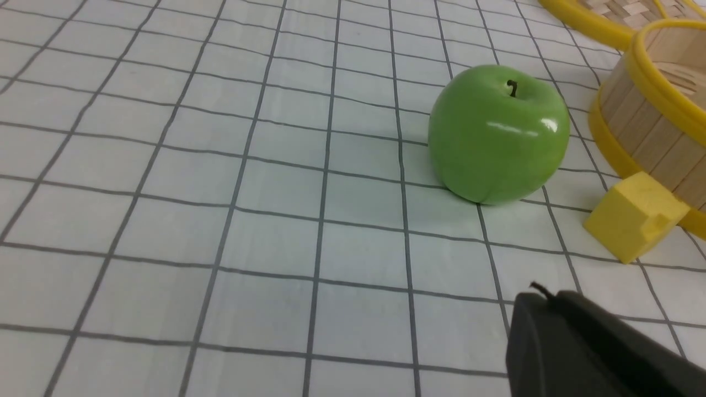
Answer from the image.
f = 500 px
Input: How far apart, point to point, are the spot at pixel <54, 33> and the spot at pixel <402, 35>? Use centimeters.
Output: approx. 26.9 centimetres
Input: whether the spot at pixel <527, 239> is farther from the viewer than the spot at pixel <281, 73>
Output: no
Input: Checking: how far is the spot at pixel <496, 253> from my camera right now? Use centimeters.
Output: approx. 27.9 centimetres
Input: distance from camera to the spot at pixel <402, 35>? Use centimeters.
Output: approx. 44.3 centimetres
Input: Where along the depth axis is the spot at pixel <97, 323>, counting from the camera? Use centimeters.
Output: approx. 20.6 centimetres
Input: Estimate how far from the lens the spot at pixel <35, 30> is. Use centimeters.
Output: approx. 33.6 centimetres
